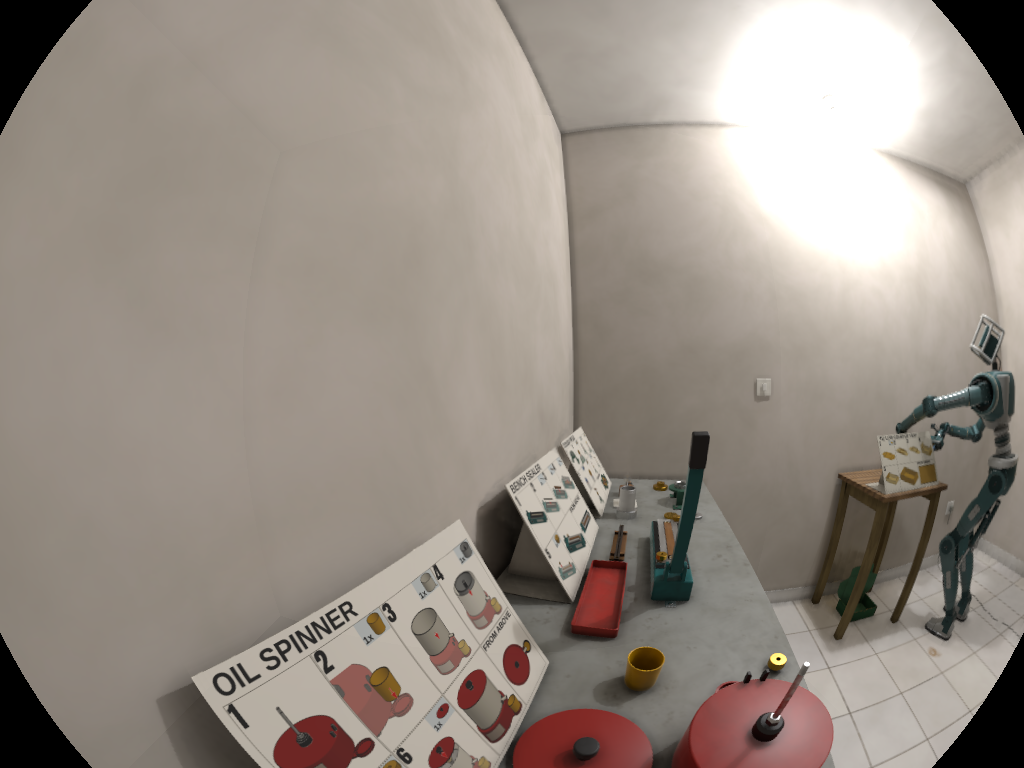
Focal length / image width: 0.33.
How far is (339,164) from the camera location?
316 millimetres

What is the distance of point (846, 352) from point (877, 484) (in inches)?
26.39

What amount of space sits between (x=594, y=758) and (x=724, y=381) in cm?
154.1

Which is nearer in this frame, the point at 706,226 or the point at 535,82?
the point at 535,82

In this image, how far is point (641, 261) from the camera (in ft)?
4.995

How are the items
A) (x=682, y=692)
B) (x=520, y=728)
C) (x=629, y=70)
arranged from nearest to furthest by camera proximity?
1. (x=520, y=728)
2. (x=682, y=692)
3. (x=629, y=70)

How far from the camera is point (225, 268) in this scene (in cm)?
21.0

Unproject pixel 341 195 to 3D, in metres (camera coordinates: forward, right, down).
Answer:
(0.329, -0.202, -0.223)

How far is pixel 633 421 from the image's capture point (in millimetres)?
1551

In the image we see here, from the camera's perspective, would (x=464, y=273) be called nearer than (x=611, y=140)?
Yes

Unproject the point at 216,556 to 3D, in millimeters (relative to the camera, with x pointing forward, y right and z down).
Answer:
(189, -253, 148)

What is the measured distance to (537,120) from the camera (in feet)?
3.830

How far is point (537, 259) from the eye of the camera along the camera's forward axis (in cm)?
109.4

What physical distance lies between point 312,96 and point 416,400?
1.448 feet

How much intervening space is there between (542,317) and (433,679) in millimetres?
1043

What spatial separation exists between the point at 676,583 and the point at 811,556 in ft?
4.878

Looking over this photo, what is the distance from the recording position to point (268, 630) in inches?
8.52

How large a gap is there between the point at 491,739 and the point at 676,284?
1.718 metres

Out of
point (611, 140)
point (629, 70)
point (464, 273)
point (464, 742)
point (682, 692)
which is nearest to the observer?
point (464, 742)

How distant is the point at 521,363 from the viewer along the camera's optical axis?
36.68 inches

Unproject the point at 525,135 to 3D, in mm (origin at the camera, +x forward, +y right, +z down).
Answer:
(1002, 48, -887)

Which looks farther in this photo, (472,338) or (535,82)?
(535,82)

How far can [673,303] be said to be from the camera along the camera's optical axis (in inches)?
58.04
